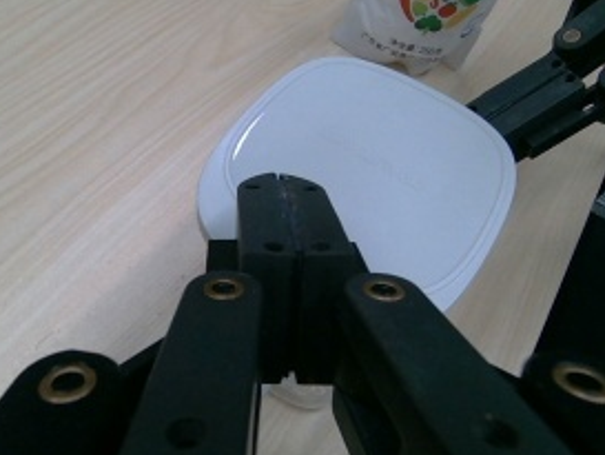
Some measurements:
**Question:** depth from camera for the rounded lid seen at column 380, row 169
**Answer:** 12.6 cm.

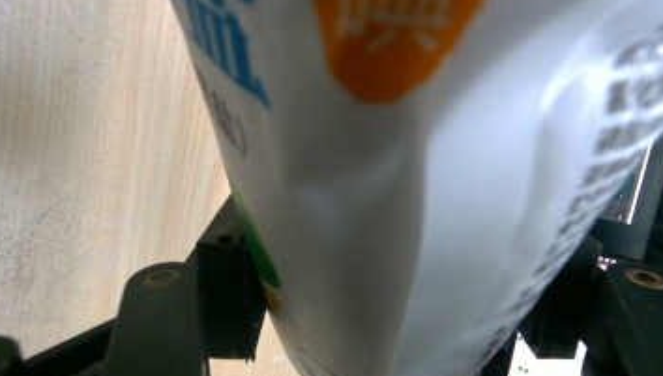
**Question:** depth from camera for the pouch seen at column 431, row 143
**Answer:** 4.1 cm.

